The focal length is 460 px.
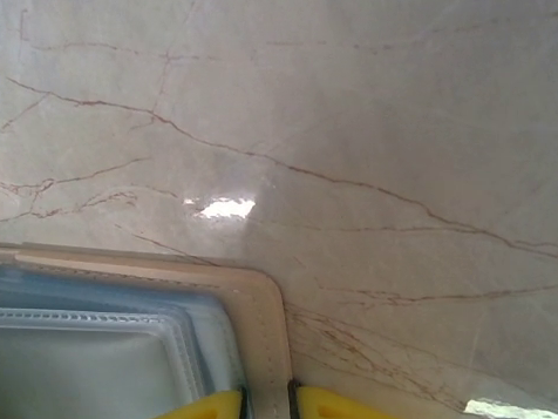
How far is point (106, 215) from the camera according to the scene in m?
0.084

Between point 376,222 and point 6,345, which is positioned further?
point 6,345

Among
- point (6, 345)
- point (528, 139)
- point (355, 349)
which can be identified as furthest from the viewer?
point (6, 345)

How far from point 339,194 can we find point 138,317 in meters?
0.047

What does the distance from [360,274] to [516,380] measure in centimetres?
3.0

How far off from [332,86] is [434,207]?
0.071ft

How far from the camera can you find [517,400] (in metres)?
0.075

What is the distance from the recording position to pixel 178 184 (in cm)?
7.7

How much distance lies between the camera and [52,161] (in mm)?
83

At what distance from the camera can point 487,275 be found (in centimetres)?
6.7

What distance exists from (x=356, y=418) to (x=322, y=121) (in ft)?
0.156

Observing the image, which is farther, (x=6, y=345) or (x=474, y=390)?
(x=6, y=345)

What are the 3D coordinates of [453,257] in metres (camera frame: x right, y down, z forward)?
(0.025, 0.007, 0.067)

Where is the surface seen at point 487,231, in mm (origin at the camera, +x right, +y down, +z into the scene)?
(29, 3, 64)

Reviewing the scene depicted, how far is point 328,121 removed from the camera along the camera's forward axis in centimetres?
6.4

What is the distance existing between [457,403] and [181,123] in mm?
66

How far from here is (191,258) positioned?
0.083 m

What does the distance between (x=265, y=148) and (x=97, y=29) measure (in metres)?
0.031

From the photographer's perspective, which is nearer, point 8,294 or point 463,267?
point 463,267

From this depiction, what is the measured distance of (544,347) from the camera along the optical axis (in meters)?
0.069

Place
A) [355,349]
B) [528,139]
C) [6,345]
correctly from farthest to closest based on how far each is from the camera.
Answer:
[6,345] > [355,349] > [528,139]

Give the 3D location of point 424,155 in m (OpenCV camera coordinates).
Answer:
(0.019, -0.007, 0.062)

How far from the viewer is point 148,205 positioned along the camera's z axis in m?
0.081
